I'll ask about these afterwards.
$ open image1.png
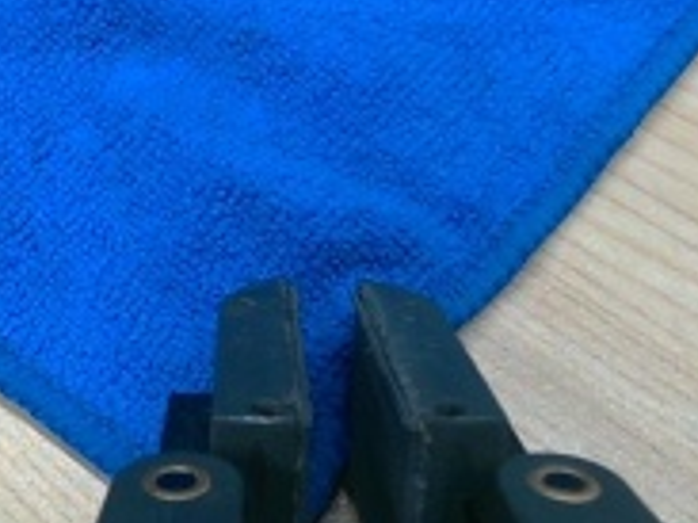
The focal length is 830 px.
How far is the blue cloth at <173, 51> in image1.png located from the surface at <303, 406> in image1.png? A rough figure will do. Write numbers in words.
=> Seventy-two millimetres
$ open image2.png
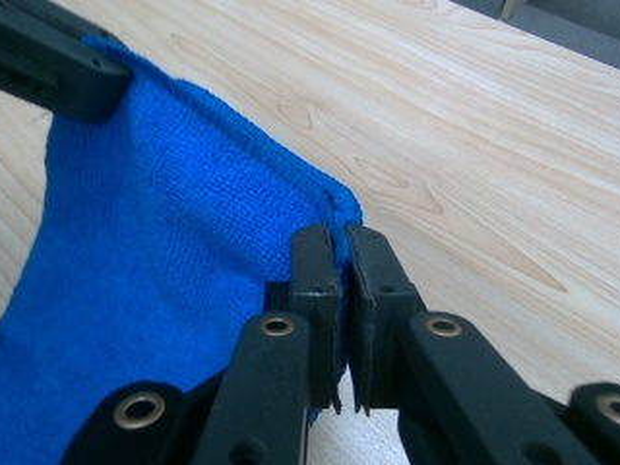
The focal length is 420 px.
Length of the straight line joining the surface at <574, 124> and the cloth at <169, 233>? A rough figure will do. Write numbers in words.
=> Two hundred sixty-seven millimetres
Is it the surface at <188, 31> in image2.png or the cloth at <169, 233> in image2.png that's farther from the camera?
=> The surface at <188, 31> in image2.png
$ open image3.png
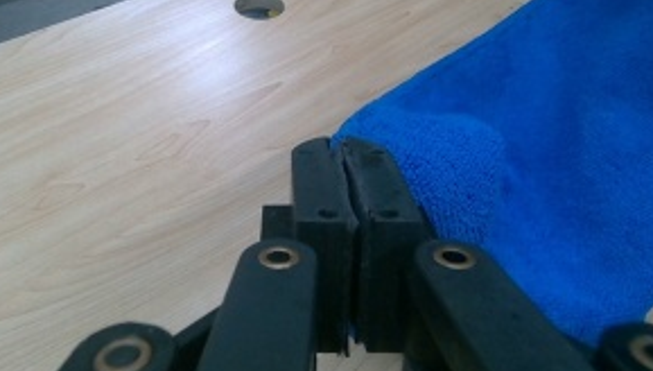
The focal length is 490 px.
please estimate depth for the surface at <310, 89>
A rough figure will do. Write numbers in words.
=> Three hundred ninety-seven millimetres
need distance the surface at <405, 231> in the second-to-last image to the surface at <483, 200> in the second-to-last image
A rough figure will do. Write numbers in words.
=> Fifty-one millimetres
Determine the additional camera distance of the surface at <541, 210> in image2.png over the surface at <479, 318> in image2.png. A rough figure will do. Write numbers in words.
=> Thirty-three millimetres
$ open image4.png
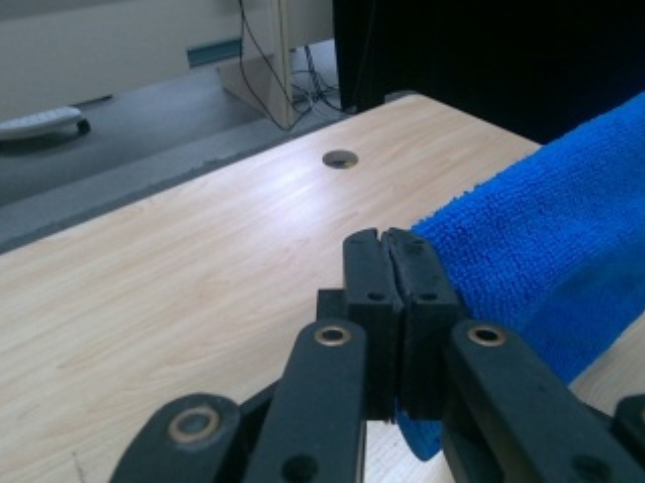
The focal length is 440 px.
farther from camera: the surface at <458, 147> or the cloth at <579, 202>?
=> The surface at <458, 147>
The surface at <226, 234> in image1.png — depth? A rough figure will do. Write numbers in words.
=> One hundred five millimetres
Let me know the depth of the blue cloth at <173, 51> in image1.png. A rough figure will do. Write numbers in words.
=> One hundred twenty-five millimetres
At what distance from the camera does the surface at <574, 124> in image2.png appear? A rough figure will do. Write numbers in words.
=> Two hundred seventy-five millimetres
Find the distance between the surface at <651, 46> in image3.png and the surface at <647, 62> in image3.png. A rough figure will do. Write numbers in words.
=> Six millimetres
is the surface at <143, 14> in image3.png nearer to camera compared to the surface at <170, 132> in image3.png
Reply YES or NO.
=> NO
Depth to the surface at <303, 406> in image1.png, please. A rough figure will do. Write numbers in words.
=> Seventy-four millimetres
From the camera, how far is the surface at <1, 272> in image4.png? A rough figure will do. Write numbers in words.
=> Four hundred fifty millimetres
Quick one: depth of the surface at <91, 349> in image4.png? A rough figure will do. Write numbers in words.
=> Three hundred seventy-nine millimetres
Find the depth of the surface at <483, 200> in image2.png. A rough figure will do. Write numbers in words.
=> Two hundred forty-three millimetres
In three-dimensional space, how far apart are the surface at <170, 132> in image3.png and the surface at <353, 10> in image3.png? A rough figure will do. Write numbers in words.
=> Two hundred thirty-seven millimetres
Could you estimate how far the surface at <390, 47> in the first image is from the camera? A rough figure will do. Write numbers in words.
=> One hundred thirty-seven millimetres
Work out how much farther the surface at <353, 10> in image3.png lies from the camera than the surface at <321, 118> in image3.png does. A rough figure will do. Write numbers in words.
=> One hundred seven millimetres
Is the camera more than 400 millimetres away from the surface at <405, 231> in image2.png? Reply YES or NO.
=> NO
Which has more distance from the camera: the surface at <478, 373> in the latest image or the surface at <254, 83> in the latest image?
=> The surface at <254, 83> in the latest image
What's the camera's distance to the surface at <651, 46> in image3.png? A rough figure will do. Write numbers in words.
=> One hundred ninety-two millimetres
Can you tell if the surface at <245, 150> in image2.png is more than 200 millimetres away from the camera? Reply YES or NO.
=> NO
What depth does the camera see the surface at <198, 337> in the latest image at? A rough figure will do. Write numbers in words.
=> Three hundred eighty-six millimetres
